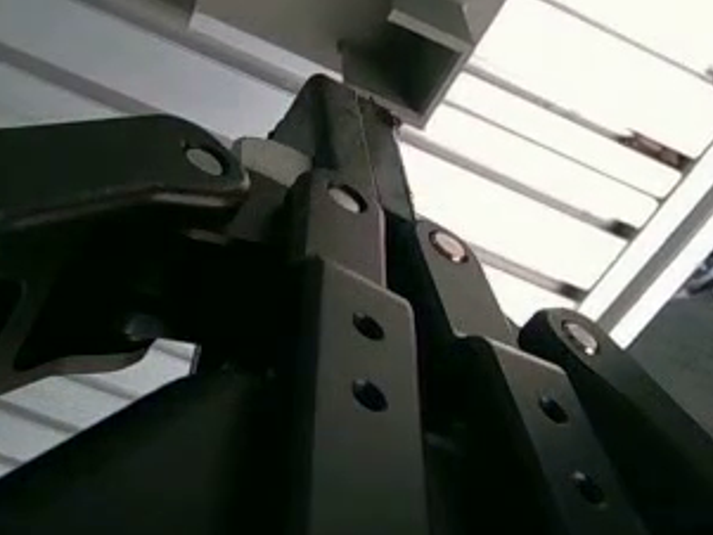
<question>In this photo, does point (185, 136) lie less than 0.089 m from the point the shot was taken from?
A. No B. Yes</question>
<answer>A.</answer>
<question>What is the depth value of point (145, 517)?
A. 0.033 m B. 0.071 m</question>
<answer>B.</answer>
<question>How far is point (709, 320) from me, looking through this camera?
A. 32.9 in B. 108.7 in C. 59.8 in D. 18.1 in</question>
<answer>C.</answer>
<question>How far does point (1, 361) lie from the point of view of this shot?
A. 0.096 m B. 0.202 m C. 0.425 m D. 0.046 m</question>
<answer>A.</answer>
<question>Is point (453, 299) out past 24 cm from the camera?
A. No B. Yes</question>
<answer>A.</answer>
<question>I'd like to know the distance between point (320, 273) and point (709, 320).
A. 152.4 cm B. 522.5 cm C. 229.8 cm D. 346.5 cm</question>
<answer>A.</answer>
